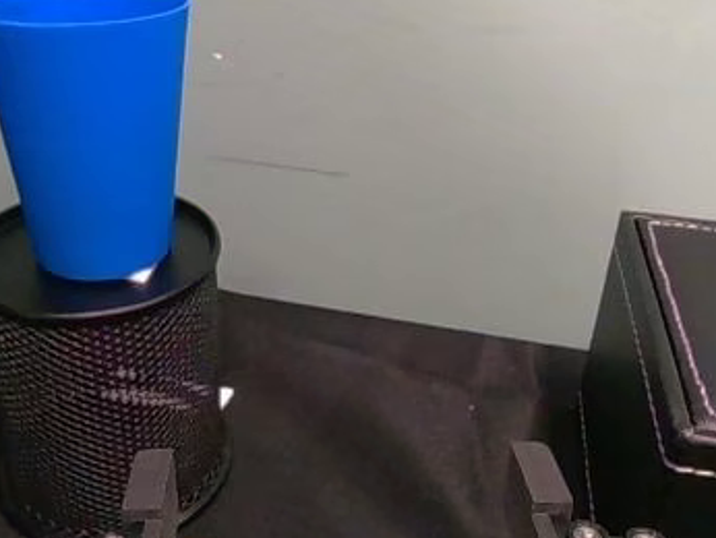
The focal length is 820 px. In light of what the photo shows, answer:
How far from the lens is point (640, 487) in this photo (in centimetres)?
23.5

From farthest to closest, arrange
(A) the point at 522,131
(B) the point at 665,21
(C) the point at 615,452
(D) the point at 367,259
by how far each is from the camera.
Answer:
1. (D) the point at 367,259
2. (A) the point at 522,131
3. (B) the point at 665,21
4. (C) the point at 615,452

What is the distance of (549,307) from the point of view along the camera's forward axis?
685mm

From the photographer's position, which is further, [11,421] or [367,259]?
[367,259]

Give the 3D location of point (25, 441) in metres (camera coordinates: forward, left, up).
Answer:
(0.257, 0.107, -0.056)

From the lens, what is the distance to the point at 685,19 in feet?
1.800

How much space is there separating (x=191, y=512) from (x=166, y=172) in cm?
12.2

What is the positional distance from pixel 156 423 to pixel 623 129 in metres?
0.449

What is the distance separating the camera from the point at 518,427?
0.346 meters

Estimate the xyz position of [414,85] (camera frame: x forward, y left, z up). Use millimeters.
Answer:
(612, -42, 138)

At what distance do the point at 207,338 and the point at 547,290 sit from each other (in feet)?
1.498

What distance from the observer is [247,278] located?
29.10 inches

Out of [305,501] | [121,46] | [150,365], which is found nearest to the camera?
[121,46]

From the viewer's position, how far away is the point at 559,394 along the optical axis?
36.8 centimetres

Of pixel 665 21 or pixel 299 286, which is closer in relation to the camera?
pixel 665 21

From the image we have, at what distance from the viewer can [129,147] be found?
0.221 meters

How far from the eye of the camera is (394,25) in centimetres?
59.2

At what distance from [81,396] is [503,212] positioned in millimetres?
460

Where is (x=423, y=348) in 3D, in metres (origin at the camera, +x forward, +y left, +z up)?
(0.386, -0.029, -0.036)

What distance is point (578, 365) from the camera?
1.275 feet

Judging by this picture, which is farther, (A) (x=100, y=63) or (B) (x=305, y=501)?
(B) (x=305, y=501)

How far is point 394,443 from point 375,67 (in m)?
0.357

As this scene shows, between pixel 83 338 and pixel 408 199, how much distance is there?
45.5 cm
